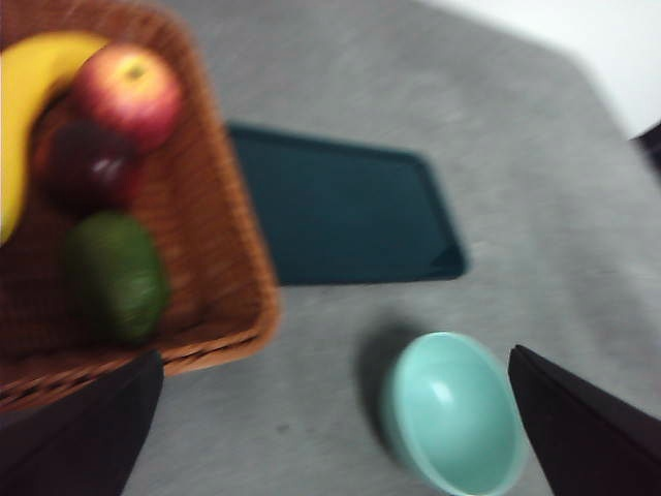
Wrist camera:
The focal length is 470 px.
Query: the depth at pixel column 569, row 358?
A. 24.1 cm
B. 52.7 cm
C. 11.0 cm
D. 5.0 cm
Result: B
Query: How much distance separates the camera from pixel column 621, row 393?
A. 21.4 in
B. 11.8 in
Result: A
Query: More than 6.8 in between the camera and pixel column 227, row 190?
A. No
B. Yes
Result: B
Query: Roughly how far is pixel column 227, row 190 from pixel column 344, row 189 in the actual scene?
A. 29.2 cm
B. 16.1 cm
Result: B
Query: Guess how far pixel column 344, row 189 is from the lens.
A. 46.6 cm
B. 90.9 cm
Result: A
